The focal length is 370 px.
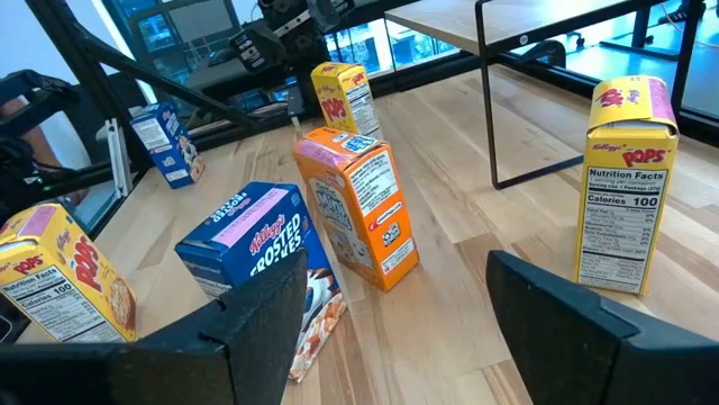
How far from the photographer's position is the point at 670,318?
0.749ft

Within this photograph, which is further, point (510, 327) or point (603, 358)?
point (510, 327)

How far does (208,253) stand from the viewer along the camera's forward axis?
7.54 inches

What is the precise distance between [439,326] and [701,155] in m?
0.311

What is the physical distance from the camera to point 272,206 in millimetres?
218

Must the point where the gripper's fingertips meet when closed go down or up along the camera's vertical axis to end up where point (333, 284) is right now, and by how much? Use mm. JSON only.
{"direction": "down", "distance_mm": 44}

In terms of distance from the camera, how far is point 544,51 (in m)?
0.620

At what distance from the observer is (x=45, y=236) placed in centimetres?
27.8

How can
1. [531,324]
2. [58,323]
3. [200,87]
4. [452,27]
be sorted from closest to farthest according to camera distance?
[531,324], [58,323], [452,27], [200,87]

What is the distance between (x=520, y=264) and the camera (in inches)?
3.66

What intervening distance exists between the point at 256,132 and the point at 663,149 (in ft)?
2.210

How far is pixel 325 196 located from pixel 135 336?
0.754 ft

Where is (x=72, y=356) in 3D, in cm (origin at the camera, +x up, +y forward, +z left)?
(-1.5, 3.5, 2.9)

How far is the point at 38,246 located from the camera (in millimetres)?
266

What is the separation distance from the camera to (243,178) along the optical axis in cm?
57.3

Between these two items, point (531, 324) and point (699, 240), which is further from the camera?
point (699, 240)

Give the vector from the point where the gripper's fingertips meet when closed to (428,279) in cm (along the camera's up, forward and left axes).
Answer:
(-4.6, 19.7, -4.1)

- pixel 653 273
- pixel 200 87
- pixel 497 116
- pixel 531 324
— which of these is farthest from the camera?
pixel 200 87

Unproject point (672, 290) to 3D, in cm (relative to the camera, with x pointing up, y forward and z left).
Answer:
(-5.9, 24.4, -20.6)

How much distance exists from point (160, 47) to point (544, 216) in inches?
123.38

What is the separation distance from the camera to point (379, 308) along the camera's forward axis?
29.3 cm

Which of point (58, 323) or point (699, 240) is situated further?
point (58, 323)

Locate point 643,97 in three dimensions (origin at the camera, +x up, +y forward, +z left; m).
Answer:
(0.060, 0.206, -0.158)

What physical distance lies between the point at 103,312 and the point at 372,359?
0.769ft

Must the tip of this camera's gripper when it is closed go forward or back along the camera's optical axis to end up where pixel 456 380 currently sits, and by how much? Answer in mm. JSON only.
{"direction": "forward", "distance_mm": 121}

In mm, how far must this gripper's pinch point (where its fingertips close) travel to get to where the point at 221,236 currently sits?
129

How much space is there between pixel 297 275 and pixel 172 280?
362 millimetres
